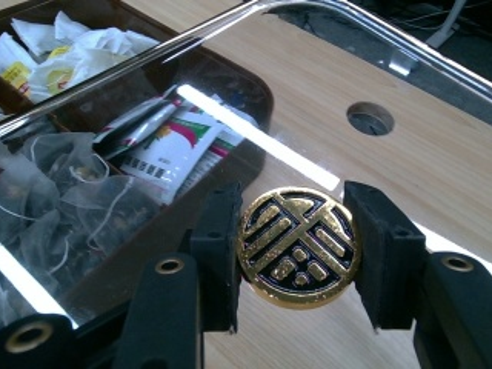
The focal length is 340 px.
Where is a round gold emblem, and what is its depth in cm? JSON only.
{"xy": [299, 252], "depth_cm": 8.4}
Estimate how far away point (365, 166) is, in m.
0.305
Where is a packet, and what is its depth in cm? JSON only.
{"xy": [162, 162], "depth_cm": 23.4}
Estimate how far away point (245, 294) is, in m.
0.229
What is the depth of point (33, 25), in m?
0.303
